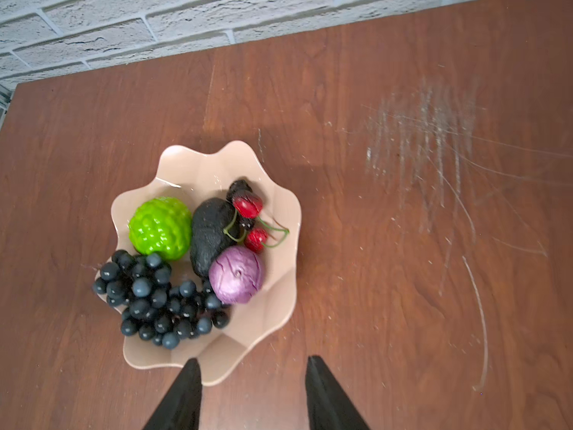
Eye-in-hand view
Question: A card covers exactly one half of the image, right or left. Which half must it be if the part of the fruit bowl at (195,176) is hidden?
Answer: Left.

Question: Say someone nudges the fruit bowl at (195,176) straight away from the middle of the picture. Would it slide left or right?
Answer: Left.

